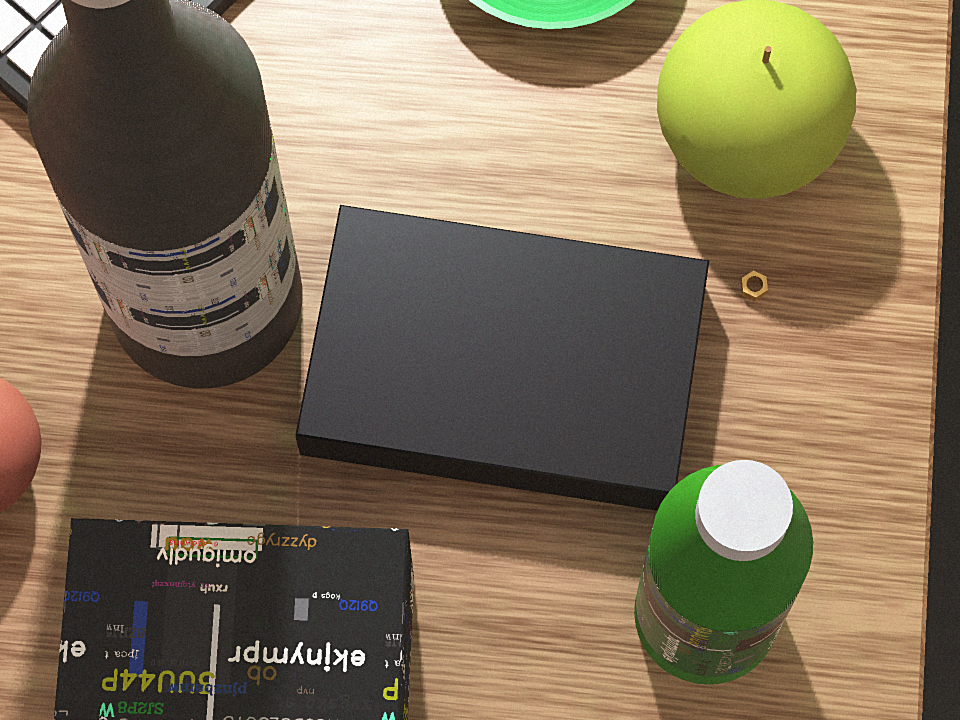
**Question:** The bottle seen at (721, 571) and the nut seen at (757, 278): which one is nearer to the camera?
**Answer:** The bottle.

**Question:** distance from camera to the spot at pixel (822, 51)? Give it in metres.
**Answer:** Approximately 0.972 metres.

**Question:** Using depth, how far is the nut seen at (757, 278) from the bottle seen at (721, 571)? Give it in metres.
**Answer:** Approximately 0.197 metres.

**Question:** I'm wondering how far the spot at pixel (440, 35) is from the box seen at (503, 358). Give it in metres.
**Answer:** Approximately 0.151 metres.

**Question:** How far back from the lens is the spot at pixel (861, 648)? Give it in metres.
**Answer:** Approximately 0.966 metres.

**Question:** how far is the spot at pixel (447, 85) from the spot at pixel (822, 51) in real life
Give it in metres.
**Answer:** Approximately 0.156 metres.

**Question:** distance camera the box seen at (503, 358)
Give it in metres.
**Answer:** Approximately 0.974 metres.

